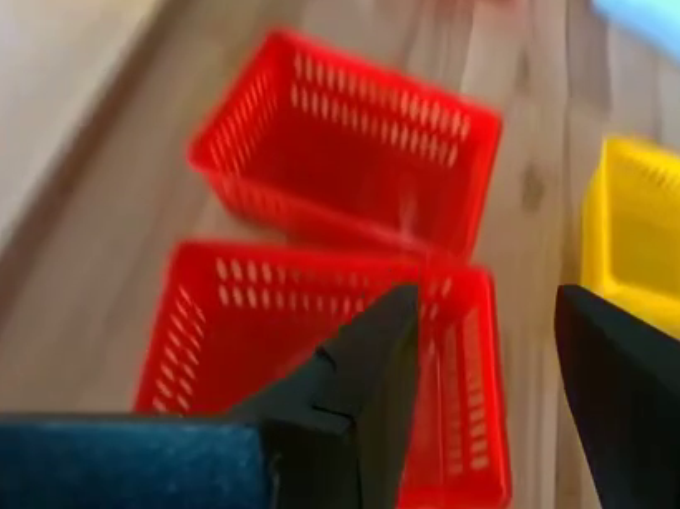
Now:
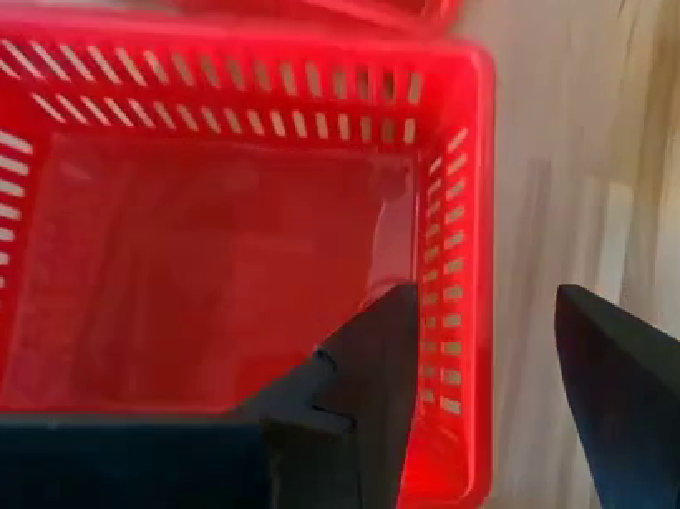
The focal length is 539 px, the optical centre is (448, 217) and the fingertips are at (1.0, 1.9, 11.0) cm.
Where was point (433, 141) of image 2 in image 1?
[456, 317]
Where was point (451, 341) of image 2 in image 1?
[477, 426]
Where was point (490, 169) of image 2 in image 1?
[495, 333]
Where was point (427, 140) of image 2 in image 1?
[451, 316]
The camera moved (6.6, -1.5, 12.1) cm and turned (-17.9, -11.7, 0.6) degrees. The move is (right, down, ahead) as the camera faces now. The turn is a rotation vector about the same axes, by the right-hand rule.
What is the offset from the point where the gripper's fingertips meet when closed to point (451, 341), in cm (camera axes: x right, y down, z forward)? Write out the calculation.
Match in image 1: (477, 426)
Lens distortion: small
Without the rotation = (477, 426) rotated by (17.9, 11.7, -0.6) degrees = (586, 250)
Parallax in x = 586 - 451 = 135 px
Pixels from centre = 586 - 448 = 138 px
Depth = (focal length * move right - pixels from centre * move ahead) / parallax = (539 * 6.6 - 138 * 12.1) / 135 = (3557.4 - 1669.8) / 135 = 1887.6 / 135 = 14.0 cm
Right of the camera = (x - centre x) * depth / focal length = (451 - 448) * 14.0 / 539 = 0.1 cm
Down from the camera = (y - centre y) * depth / focal length = (341 - 217) * 14.0 / 539 = 3.2 cm
Offset = (right, down, depth) - fingertips = (0.1, 3.2, 14.0) - (1.0, 1.9, 11.0) = (-0.9, 1.3, 3.0) cm
Is that point where the fingertips would close? no
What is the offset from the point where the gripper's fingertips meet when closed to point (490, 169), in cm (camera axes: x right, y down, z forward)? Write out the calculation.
Match in image 1: (495, 333)
Lens distortion: small
Without the rotation = (495, 333) rotated by (17.9, 11.7, -0.6) degrees = (609, 162)
Parallax in x = 609 - 490 = 119 px
Pixels from centre = 609 - 448 = 161 px
Depth = (focal length * move right - pixels from centre * move ahead) / parallax = (539 * 6.6 - 161 * 12.1) / 119 = (3557.4 - 1948.1) / 119 = 1609.3 / 119 = 13.5 cm
Right of the camera = (x - centre x) * depth / focal length = (490 - 448) * 13.5 / 539 = 1.1 cm
Down from the camera = (y - centre y) * depth / focal length = (169 - 217) * 13.5 / 539 = -1.2 cm
Offset = (right, down, depth) - fingertips = (1.1, -1.2, 13.5) - (1.0, 1.9, 11.0) = (0.1, -3.1, 2.5) cm
Is that point where the fingertips would close? no
